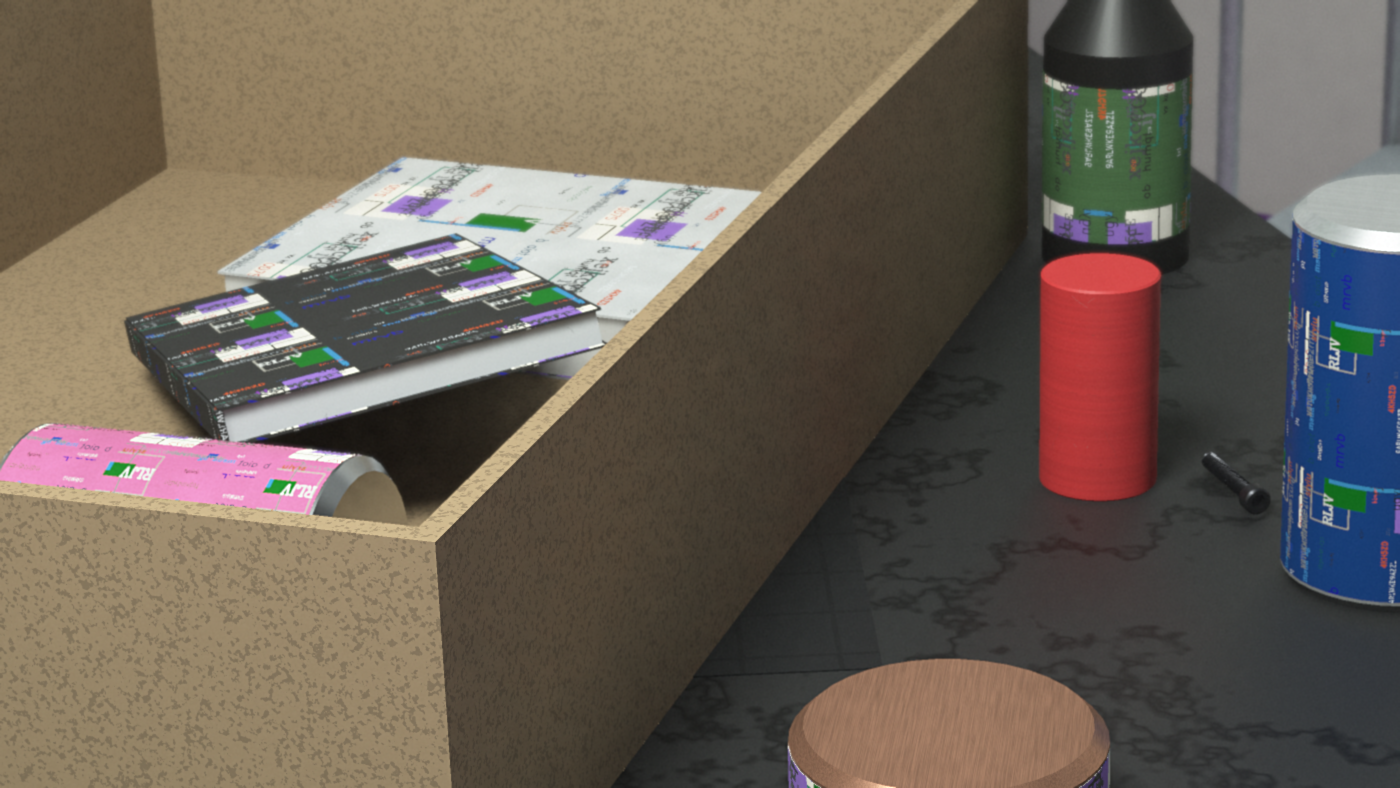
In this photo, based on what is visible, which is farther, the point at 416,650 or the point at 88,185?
the point at 88,185

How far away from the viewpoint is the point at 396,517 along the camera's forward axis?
37.76 inches

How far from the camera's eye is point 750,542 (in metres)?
1.010

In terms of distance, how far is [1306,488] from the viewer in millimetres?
993

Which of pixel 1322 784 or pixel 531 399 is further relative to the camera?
pixel 531 399

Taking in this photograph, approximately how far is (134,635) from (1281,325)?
22.13 inches

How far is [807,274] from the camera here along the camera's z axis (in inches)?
41.04

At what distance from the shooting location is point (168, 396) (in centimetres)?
119.0

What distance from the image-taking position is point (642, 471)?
2.974 feet

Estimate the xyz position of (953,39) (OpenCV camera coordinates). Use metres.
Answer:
(0.093, -0.130, 1.194)

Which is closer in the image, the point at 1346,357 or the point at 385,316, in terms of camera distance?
the point at 1346,357

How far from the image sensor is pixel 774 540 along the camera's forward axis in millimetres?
1034

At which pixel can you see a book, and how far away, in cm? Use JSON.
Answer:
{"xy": [358, 337], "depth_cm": 108.0}

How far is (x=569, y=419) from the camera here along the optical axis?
0.848 m

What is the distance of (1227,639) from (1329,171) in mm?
3330

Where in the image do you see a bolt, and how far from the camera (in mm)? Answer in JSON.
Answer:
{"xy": [1238, 484], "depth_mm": 1072}

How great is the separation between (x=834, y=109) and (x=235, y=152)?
0.281m

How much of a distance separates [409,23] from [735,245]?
45.6 cm

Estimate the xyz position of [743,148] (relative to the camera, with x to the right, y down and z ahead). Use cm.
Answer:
(1.8, -10.3, 135.9)
